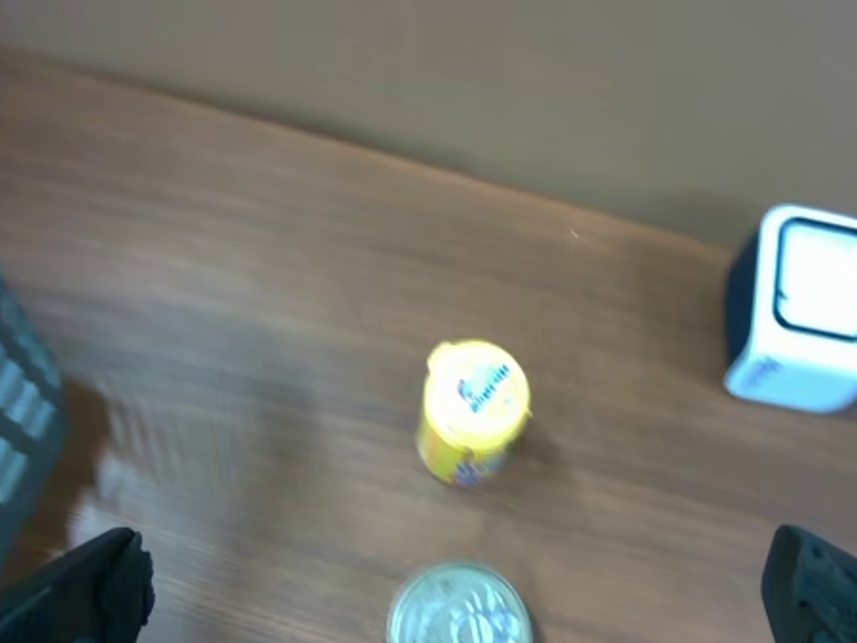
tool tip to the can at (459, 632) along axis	6.0 inches
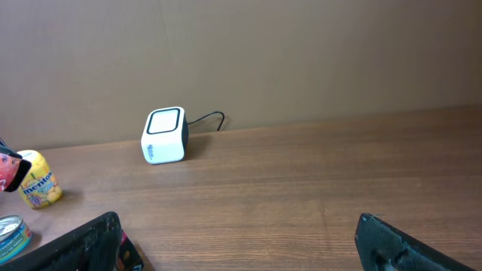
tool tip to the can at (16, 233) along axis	7.4 inches
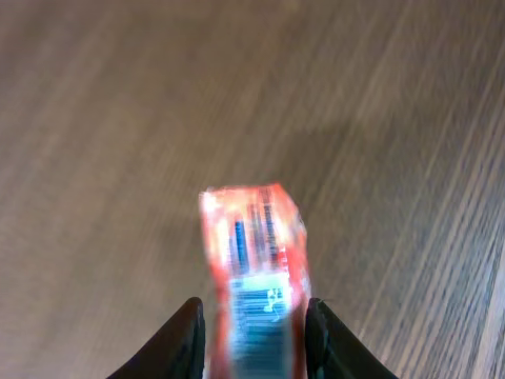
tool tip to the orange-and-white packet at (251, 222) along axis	0.2 inches
